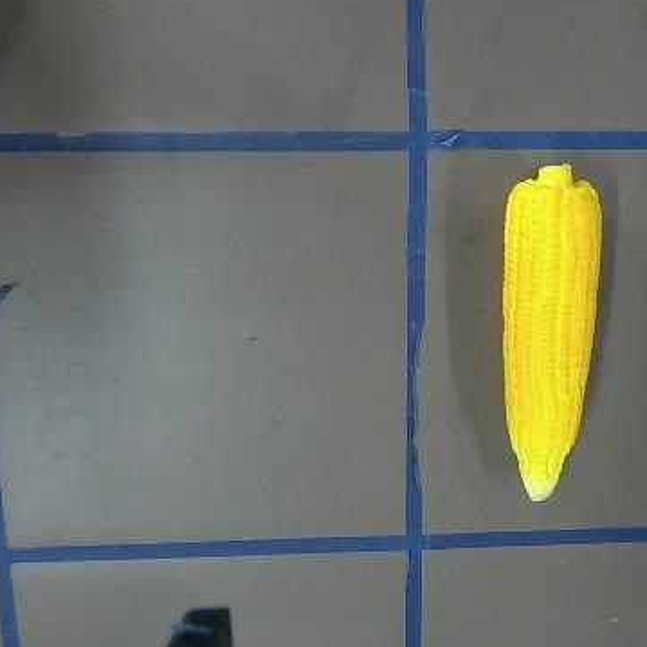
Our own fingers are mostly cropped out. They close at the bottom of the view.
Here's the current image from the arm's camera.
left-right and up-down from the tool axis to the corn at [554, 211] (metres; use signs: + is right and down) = 0.05, -0.09
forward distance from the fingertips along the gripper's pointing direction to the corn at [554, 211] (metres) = 0.27
